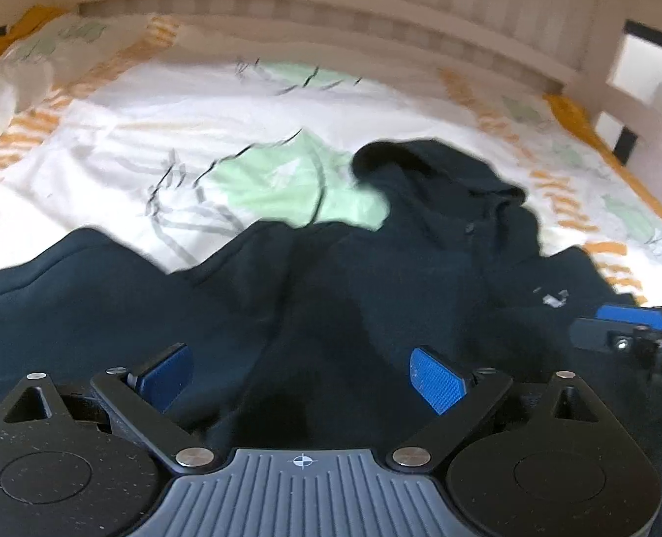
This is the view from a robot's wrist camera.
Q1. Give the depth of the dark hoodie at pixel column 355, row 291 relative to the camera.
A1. Estimated at 262 mm.

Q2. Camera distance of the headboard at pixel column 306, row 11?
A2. The camera is 883 mm from the headboard at pixel column 306, row 11.

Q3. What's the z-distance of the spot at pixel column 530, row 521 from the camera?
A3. Its depth is about 41 mm.

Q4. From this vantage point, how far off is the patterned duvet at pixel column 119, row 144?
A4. Depth: 374 mm.

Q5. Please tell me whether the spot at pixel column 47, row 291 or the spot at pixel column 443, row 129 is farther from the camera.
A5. The spot at pixel column 443, row 129, by depth.

